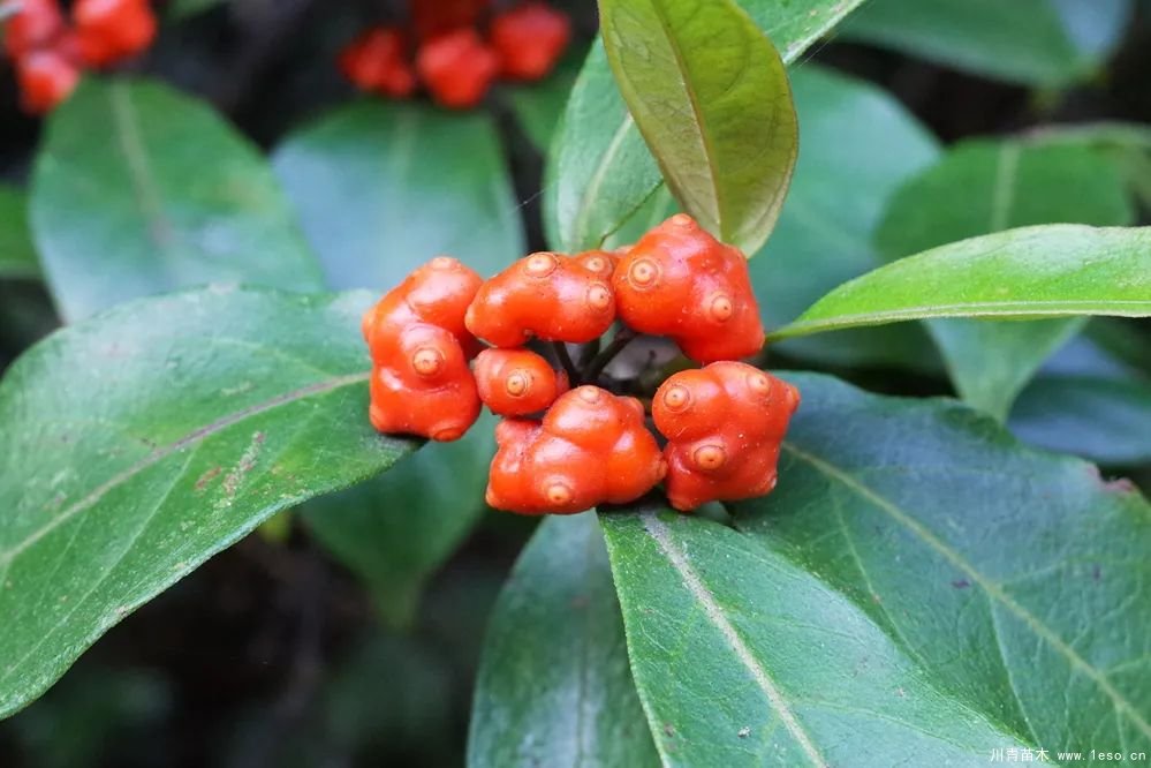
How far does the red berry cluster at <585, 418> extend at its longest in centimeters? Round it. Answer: 3 cm
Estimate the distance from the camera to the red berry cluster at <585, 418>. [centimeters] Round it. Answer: 13 cm
